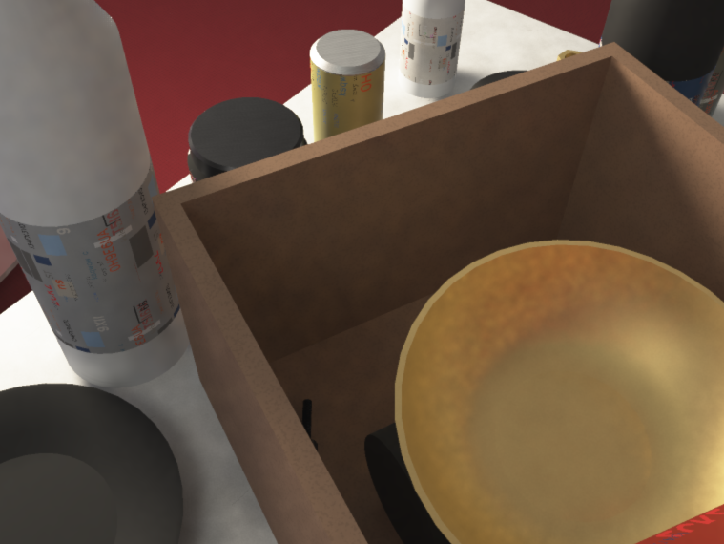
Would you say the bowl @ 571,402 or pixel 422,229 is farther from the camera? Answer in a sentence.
Pixel 422,229 sits farther back.
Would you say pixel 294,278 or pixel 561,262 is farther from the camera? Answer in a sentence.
Pixel 294,278 sits farther back.
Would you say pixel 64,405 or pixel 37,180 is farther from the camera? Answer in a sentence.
Pixel 64,405 sits farther back.
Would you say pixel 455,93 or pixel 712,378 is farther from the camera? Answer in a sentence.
Pixel 455,93 sits farther back.
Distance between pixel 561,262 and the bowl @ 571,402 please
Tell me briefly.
Somewhere around 2.8 inches.
